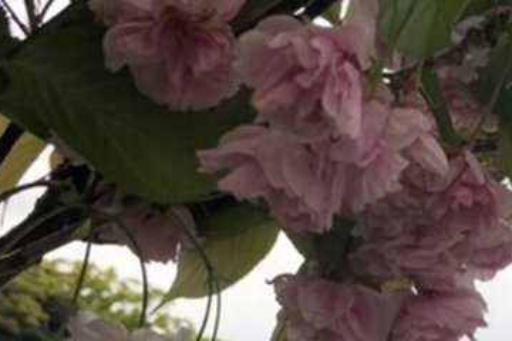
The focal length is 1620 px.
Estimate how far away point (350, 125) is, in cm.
43.6
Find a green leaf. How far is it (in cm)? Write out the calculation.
Position in the image: (107, 115)
Endpoints: (4, 61), (215, 183)
Apparent size = √((215 − 4)² + (183 − 61)²) = 244 px
Real size ≈ 7.4 cm
Distance = focal length × real size / apparent size = 1620 × 7.4 / 244 = 49.1 cm
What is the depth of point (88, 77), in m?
0.493
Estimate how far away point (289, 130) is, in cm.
44.2
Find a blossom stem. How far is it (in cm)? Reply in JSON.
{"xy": [61, 328], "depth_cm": 55.4}
